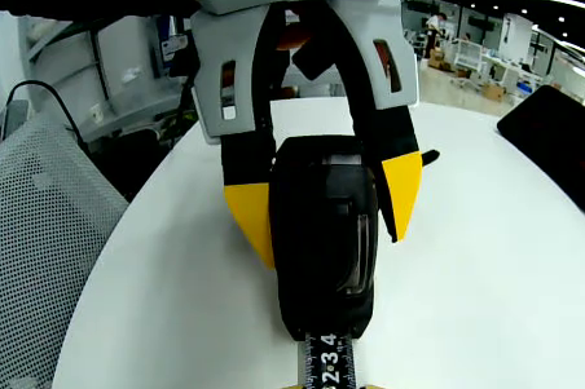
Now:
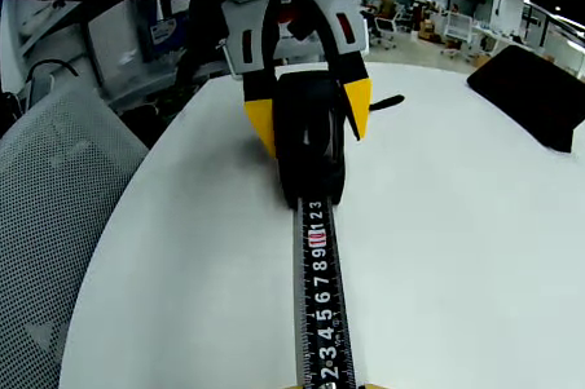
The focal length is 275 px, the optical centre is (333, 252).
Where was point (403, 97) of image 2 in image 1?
[437, 153]
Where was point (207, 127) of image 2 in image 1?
[196, 181]
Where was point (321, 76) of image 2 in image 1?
[344, 147]
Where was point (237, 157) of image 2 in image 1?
[227, 237]
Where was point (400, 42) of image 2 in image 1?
hidden
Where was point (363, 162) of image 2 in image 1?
[388, 258]
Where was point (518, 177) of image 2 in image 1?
[563, 267]
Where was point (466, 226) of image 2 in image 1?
[511, 354]
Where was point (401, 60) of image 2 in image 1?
hidden
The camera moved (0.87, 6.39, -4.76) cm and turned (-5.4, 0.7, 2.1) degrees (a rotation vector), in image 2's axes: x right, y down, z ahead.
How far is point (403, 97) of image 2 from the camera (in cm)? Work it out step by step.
Match in image 1: (437, 153)
Lens distortion: too large to triangulate
Estimated depth ≈ 31.4 cm
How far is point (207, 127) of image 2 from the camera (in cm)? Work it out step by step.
Match in image 1: (196, 181)
Lens distortion: too large to triangulate
Estimated depth ≈ 28.7 cm
